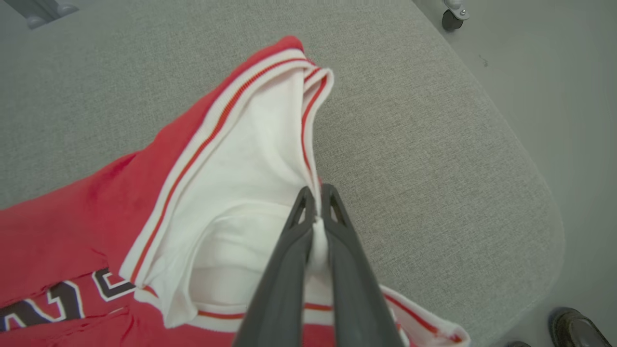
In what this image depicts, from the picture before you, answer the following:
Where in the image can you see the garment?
(111, 207)

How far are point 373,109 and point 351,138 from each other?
0.036 meters

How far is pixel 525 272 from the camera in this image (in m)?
0.173

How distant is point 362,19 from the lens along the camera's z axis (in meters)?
0.248

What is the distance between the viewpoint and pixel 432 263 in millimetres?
173

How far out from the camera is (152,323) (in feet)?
0.511

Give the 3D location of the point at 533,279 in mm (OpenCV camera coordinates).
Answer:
(170, 80, 172)

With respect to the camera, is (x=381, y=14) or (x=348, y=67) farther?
(x=381, y=14)

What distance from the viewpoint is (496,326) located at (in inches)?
6.35

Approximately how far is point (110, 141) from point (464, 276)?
297 mm

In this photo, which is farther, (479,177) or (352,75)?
(352,75)

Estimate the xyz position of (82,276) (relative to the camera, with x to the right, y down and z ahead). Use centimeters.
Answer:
(-16.4, 7.5, 16.6)

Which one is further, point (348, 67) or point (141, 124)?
point (348, 67)

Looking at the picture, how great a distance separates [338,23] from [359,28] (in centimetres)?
2.3

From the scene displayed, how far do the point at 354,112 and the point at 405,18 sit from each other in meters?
0.141

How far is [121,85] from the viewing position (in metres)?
0.212

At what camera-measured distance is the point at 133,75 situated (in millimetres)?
216

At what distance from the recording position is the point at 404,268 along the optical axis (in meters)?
0.172
